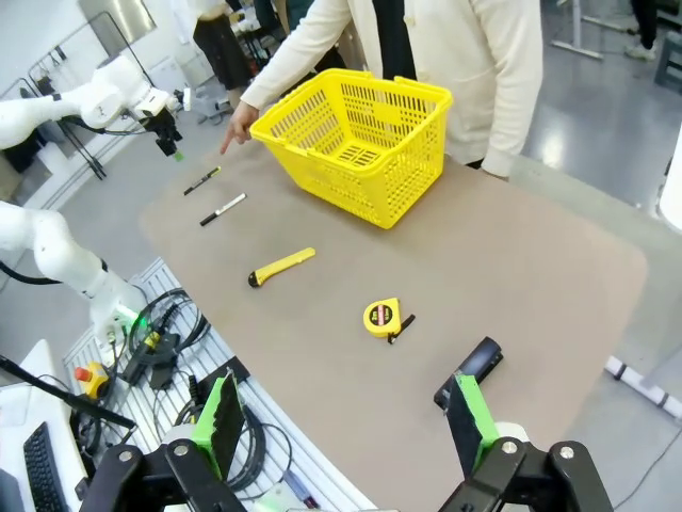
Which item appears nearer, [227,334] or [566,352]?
[566,352]

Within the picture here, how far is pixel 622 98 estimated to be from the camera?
6.659 ft

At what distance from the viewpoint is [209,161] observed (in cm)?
111.0

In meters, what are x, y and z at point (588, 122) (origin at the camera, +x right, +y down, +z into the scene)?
(1.584, -0.922, 2.004)

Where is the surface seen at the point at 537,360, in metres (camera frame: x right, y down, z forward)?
(0.289, 0.138, 0.509)

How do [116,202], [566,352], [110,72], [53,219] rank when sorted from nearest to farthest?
[566,352] → [110,72] → [53,219] → [116,202]

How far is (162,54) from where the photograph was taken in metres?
3.505

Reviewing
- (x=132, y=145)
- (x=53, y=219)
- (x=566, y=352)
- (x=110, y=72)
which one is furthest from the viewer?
(x=132, y=145)

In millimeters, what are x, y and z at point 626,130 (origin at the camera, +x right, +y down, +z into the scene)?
(1801, -857, 1869)

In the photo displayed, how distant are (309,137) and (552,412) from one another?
0.736m

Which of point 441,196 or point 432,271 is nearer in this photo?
point 432,271

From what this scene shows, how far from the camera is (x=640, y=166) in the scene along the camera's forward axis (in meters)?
1.691

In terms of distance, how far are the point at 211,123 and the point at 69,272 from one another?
9.674 feet

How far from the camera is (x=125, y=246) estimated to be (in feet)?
8.580

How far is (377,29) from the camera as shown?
0.747m

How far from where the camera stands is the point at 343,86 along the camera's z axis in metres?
0.818

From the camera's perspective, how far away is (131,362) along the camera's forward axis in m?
0.881

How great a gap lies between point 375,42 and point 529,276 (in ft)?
2.024

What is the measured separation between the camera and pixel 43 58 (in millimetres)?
2616

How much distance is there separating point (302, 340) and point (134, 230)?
257.3 centimetres

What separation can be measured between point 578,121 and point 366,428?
7.893 feet

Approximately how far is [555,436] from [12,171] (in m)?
4.688

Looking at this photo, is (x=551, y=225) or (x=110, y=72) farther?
(x=110, y=72)
